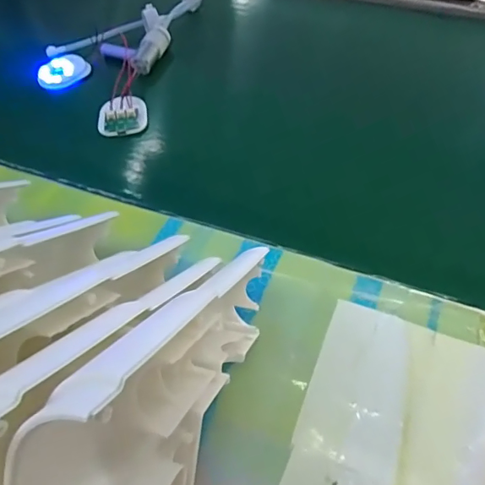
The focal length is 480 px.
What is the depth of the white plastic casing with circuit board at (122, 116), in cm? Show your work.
Edge pixels: (97, 119), (148, 119)
Real size ~ 5.2 cm
Apparent size = 148 - 97 = 51 px
Distance from the camera = focal length * real size / apparent size = 480 * 5.2 / 51 = 48.9 cm
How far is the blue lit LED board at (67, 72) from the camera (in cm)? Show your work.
Edge pixels: (37, 81), (89, 63)
Real size ~ 6.3 cm
Apparent size = sqrt((89 - 37)**2 + (81 - 63)**2) = 55 px
Distance from the camera = focal length * real size / apparent size = 480 * 6.3 / 55 = 55.0 cm
